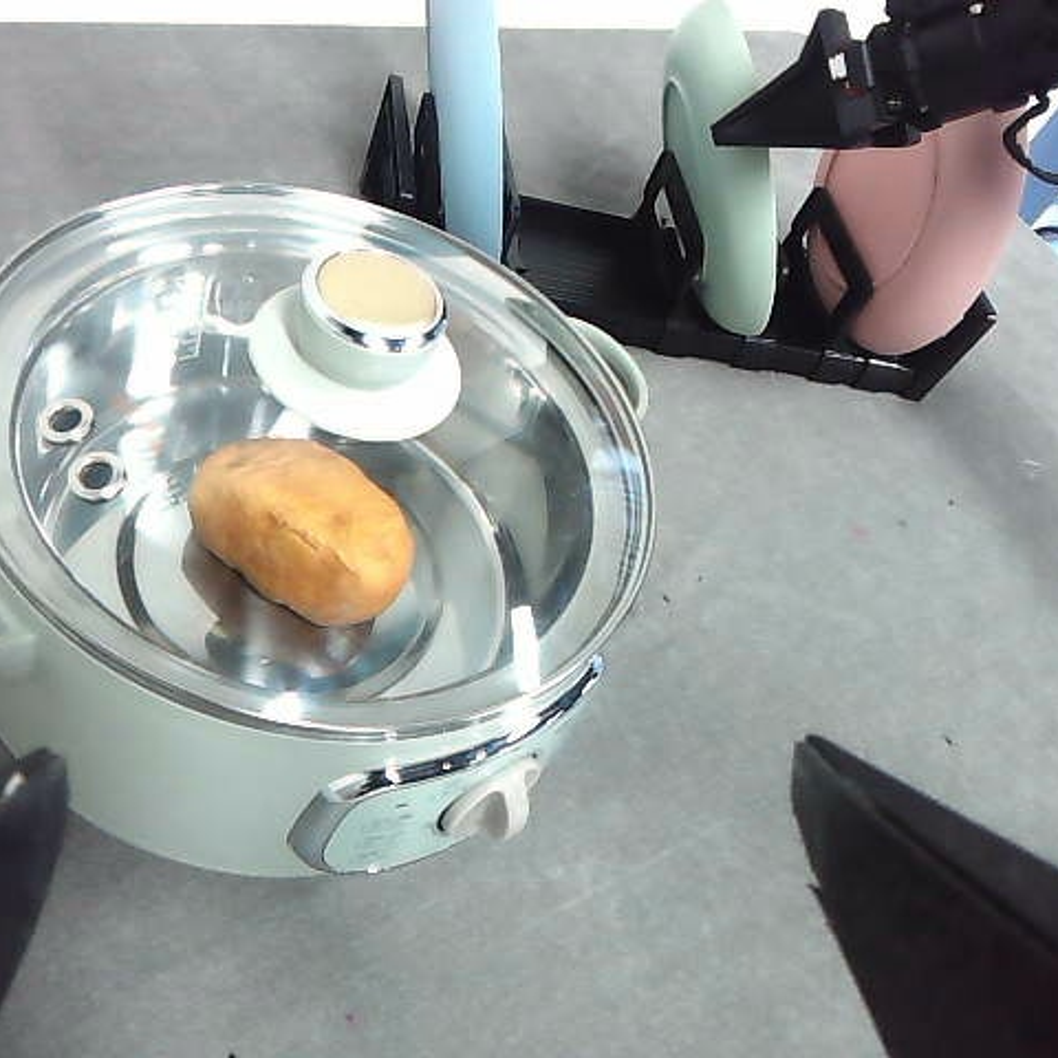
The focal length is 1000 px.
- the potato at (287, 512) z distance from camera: 37 centimetres
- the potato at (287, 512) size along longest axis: 9 centimetres
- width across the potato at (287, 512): 6 centimetres
